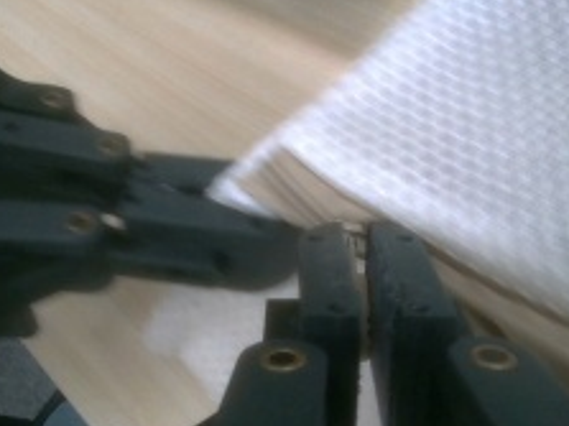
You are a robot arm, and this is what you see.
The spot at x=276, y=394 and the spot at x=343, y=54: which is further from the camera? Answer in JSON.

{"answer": "spot at x=343, y=54"}

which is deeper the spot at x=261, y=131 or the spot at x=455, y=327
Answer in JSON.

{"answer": "spot at x=261, y=131"}

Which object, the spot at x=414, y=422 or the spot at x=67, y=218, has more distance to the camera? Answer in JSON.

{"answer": "spot at x=67, y=218"}

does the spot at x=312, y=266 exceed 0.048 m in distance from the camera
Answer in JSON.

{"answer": true}

